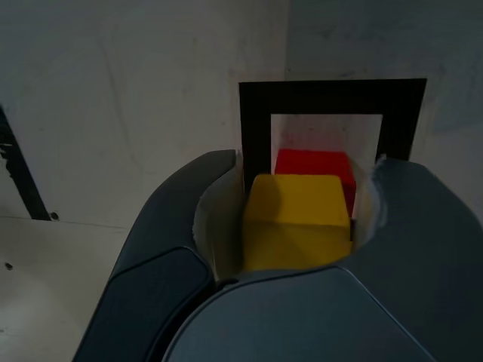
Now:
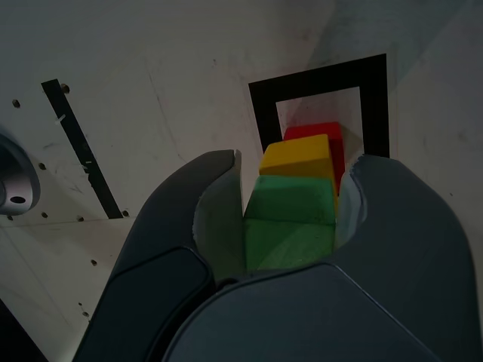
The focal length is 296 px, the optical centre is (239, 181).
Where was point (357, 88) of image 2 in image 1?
[379, 116]
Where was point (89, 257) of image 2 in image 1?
[4, 259]
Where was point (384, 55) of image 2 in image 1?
[424, 80]
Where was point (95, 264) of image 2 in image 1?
[10, 268]
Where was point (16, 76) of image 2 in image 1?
out of view
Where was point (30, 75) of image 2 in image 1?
out of view
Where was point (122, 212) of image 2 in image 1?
[50, 214]
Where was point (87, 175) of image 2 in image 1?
[4, 161]
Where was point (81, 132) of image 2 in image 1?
out of view
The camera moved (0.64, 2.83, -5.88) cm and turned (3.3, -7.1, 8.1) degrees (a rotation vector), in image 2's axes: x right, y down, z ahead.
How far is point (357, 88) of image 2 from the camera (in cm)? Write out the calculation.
In image 1: (379, 116)
Lens distortion: small
Corrected for the turn = (379, 116) rotated by (-3.3, 7.1, -8.1) degrees = (414, 107)
Disparity in x = 414 - 357 = 57 px
Pixels from centre = 414 - 239 = 175 px
Depth = (focal length · move right - pixels from centre · move ahead) / disparity = (296 · 0.64 - 175 · (-5.88)) / 57 = (189.44 - (-1029)) / 57 = 1218.44 / 57 = 21.4 cm
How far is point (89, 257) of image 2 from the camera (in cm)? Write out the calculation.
In image 1: (4, 259)
Lens distortion: small
Corrected for the turn = (4, 259) rotated by (-3.3, 7.1, -8.1) degrees = (68, 298)
Disparity in y = 298 - 257 = 41 px
Pixels from centre = 298 - 181 = 117 px
Depth = (focal length · move down - pixels from centre · move ahead) / disparity = (296 · 2.83 - 117 · (-5.88)) / 41 = (837.68 - (-687.96)) / 41 = 1525.64 / 41 = 37.2 cm
